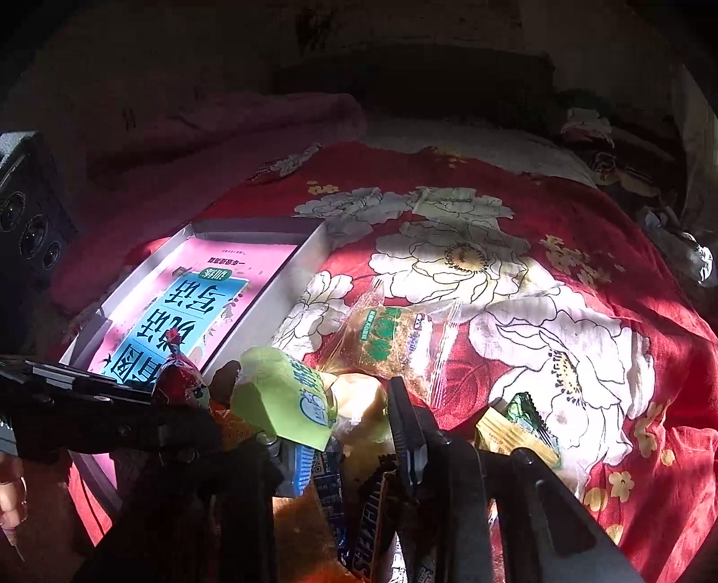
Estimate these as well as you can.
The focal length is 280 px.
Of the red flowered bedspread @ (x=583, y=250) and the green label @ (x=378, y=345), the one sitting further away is the red flowered bedspread.
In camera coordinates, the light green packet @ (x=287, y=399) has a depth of 3.3 inches.
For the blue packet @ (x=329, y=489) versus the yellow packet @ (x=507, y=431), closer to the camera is the yellow packet.
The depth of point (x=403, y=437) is 3.2 inches.
